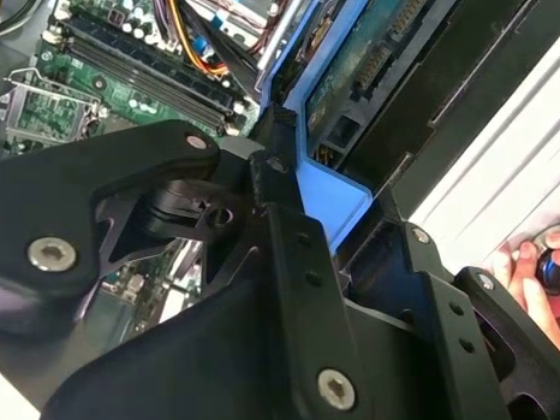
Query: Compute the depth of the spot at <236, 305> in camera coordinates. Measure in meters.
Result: I'd estimate 0.082 m.
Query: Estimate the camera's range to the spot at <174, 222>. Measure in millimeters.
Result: About 109 mm.
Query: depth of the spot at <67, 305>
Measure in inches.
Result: It's roughly 2.6 in from the lens.
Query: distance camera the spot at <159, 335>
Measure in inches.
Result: Maybe 2.8 in.
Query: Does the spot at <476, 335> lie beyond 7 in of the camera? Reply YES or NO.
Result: NO
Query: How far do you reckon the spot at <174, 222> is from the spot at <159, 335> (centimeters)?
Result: Somewhere around 4.2 cm.
